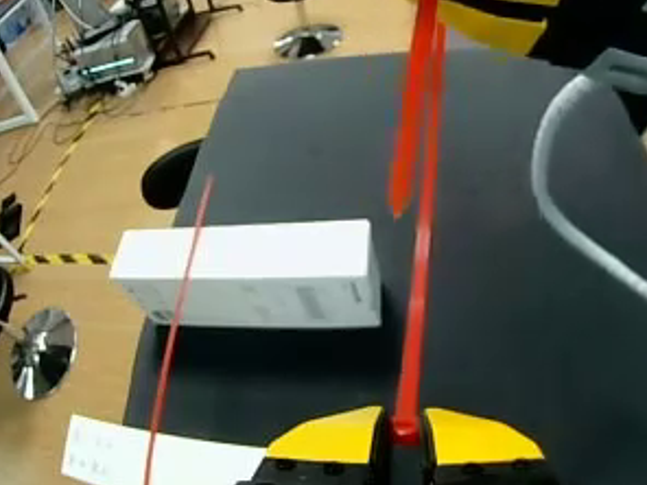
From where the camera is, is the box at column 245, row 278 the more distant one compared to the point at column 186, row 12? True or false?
False.
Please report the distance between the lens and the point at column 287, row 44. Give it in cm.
239.0 cm.
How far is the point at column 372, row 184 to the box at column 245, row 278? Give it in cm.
25.5 cm.
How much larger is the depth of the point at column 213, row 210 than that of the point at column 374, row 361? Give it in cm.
17.6 cm.
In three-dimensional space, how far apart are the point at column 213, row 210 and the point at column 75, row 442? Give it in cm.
37.5 cm.
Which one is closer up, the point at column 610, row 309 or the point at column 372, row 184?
The point at column 610, row 309.
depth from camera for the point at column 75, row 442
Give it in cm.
35.6 cm.
